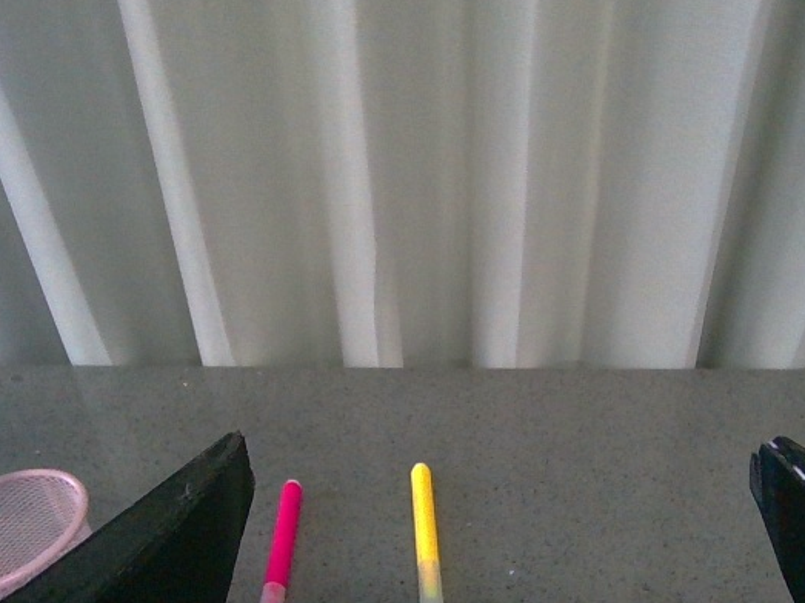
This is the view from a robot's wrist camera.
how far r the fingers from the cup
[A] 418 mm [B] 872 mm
[A] 418 mm
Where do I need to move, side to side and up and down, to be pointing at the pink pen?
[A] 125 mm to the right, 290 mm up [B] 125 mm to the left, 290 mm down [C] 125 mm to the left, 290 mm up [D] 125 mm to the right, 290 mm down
[B] 125 mm to the left, 290 mm down
